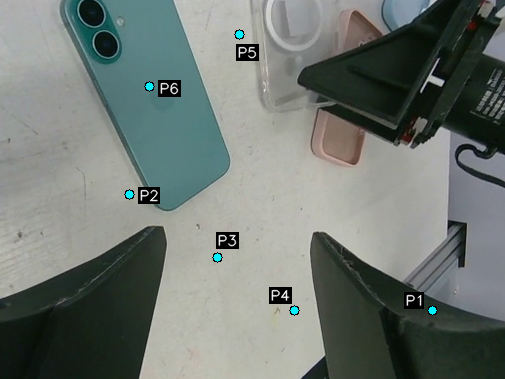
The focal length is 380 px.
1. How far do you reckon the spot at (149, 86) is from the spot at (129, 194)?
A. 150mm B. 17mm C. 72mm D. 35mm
C
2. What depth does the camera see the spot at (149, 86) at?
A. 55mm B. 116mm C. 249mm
C
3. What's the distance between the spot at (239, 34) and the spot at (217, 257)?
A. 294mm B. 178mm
B
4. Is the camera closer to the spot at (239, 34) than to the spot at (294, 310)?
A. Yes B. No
A
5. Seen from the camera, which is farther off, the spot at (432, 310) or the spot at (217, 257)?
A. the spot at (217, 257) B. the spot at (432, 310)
A
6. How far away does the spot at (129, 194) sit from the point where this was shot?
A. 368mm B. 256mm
B
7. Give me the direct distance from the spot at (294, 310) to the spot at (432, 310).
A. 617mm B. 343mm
B
